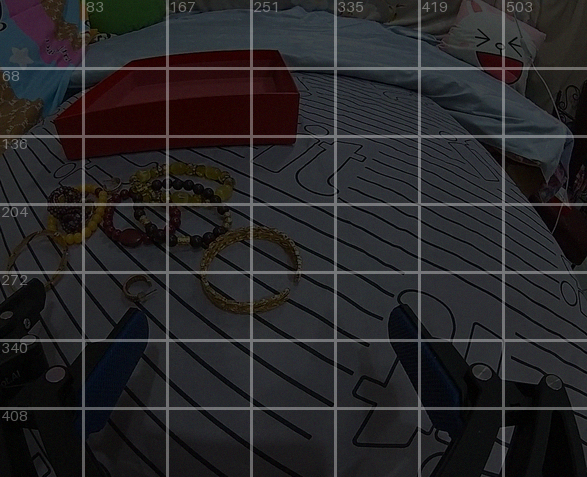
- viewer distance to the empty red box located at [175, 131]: 0.240 metres.
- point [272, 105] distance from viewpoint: 0.235 metres.
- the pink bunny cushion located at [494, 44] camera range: 0.714 metres.
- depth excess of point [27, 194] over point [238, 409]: 0.085 metres.
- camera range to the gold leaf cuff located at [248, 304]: 0.150 metres.
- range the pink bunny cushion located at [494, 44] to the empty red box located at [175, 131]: 1.131 metres.
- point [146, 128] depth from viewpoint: 0.232 metres.
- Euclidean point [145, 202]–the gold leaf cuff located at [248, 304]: 0.122 metres.
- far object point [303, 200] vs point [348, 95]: Point [348, 95].
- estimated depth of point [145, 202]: 0.206 metres.
